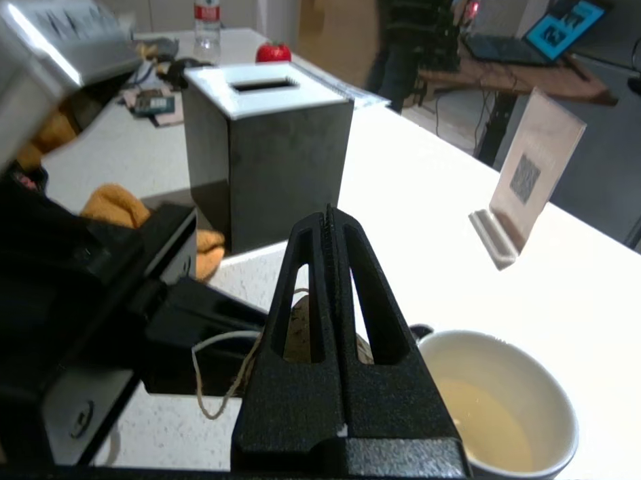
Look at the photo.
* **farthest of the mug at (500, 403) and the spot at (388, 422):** the mug at (500, 403)
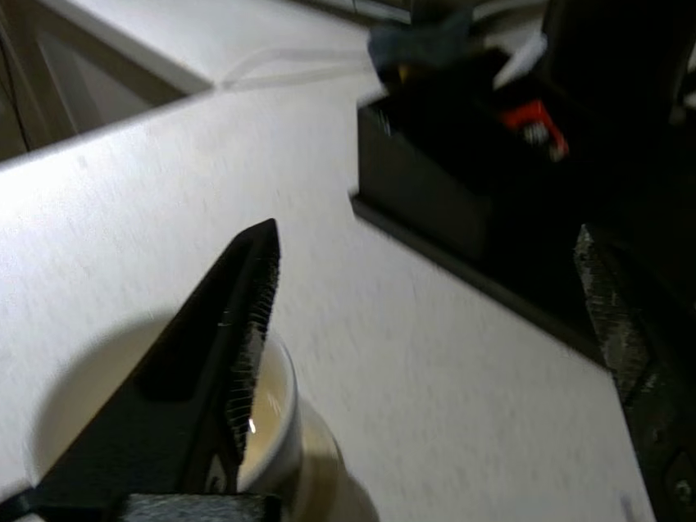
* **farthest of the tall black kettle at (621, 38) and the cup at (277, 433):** the tall black kettle
